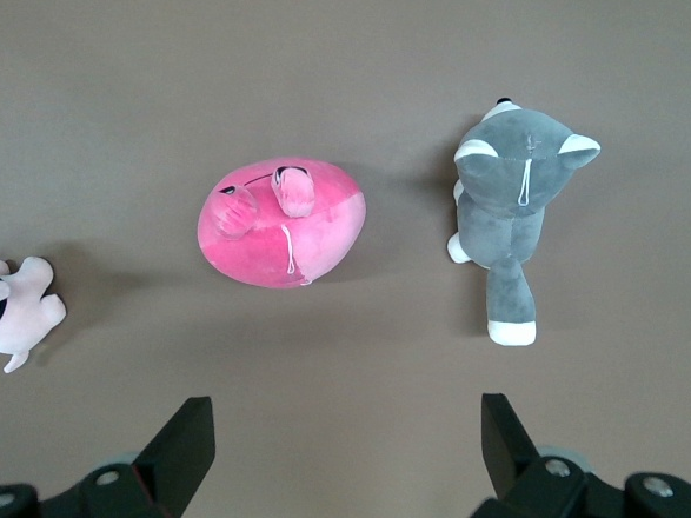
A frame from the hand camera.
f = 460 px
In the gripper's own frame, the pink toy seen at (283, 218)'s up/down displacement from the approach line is 0.05 metres up.
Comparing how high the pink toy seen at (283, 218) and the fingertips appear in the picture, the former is higher.
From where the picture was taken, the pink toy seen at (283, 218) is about 0.44 metres away.
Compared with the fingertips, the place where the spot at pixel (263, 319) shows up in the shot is higher.
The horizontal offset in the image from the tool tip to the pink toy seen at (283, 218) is 0.08 metres to the left.
